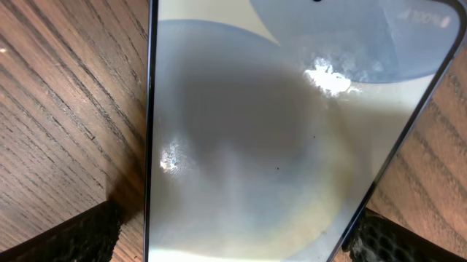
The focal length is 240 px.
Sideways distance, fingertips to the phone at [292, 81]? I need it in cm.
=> right 1.9
